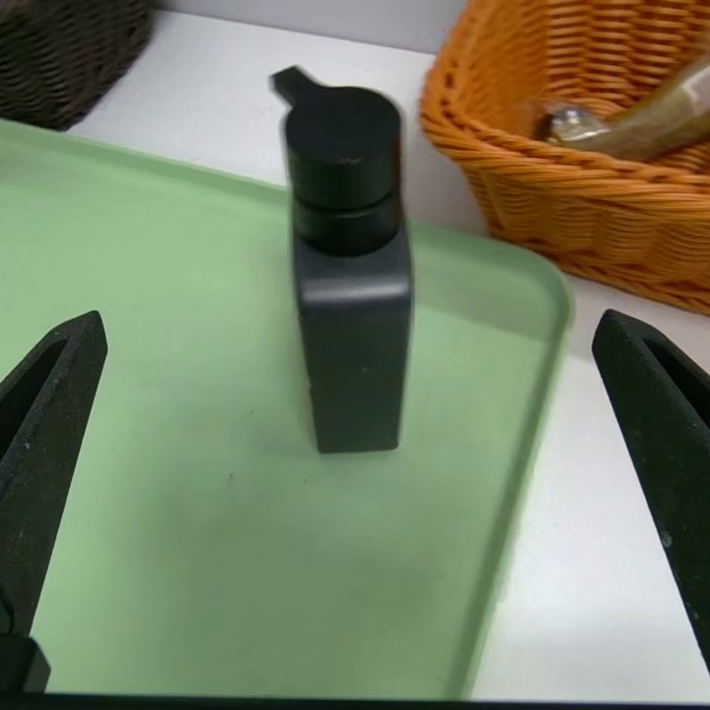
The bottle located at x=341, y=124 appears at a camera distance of 16.3 centimetres.
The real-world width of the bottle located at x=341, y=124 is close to 3.4 centimetres.
